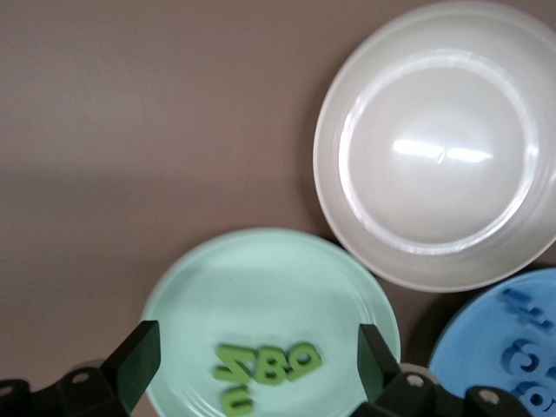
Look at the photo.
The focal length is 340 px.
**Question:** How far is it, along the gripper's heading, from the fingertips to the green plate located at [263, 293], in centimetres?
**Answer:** 10.5 centimetres.

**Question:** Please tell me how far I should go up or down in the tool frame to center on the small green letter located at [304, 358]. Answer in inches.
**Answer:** Down: 2.6 inches.

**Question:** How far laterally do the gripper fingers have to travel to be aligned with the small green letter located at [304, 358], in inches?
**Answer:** Right: 1.2 inches.

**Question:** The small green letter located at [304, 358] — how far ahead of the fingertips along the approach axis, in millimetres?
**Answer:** 106 millimetres.

